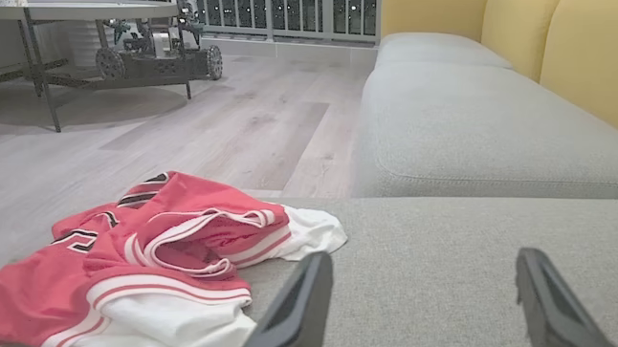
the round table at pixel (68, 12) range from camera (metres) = 2.08
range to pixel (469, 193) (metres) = 0.69
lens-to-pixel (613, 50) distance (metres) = 1.08
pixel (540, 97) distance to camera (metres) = 1.12
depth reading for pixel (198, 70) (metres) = 3.15
